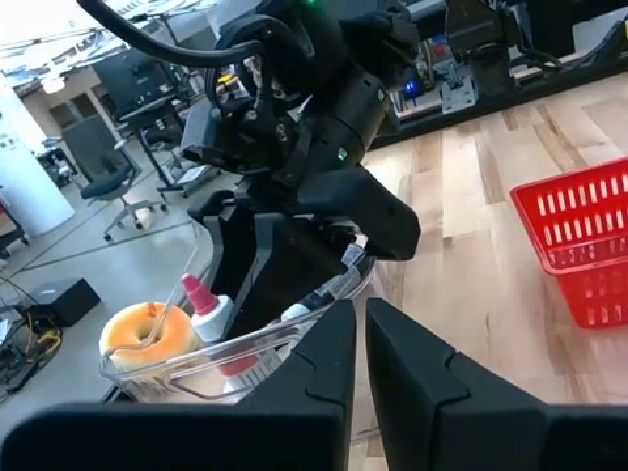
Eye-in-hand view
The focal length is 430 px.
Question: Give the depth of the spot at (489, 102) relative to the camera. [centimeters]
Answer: 63.2

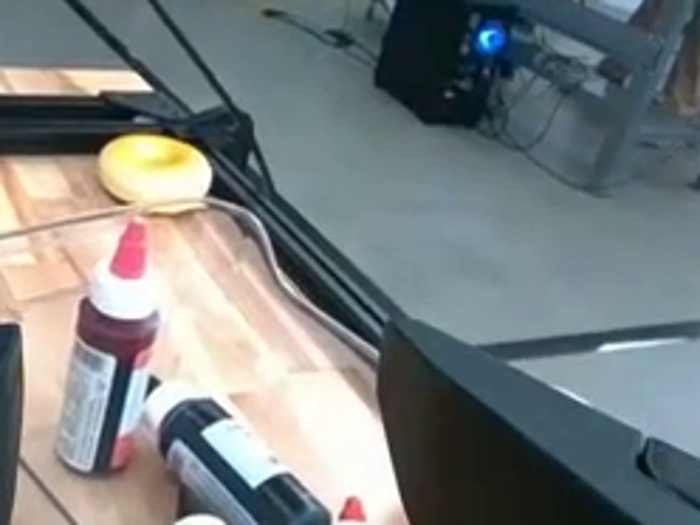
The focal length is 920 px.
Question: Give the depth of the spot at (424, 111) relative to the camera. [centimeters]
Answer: 375.0

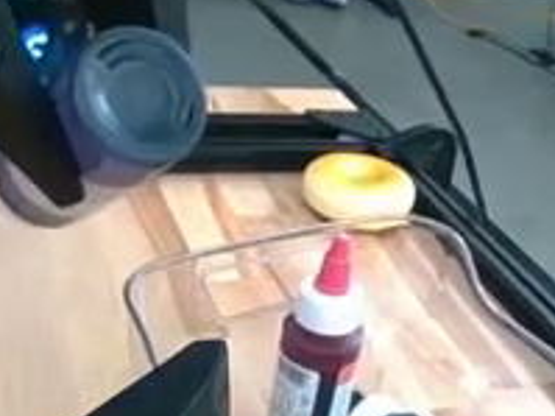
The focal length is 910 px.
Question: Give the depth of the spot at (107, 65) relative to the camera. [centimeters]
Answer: 22.2

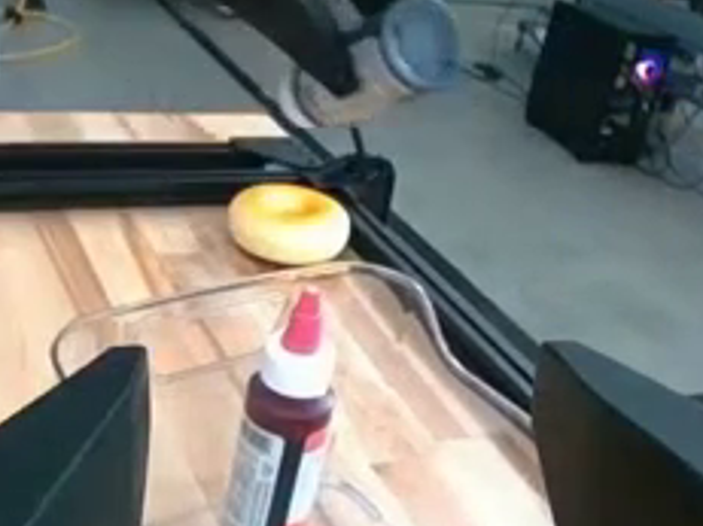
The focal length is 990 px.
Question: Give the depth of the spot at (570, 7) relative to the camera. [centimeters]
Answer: 370.1

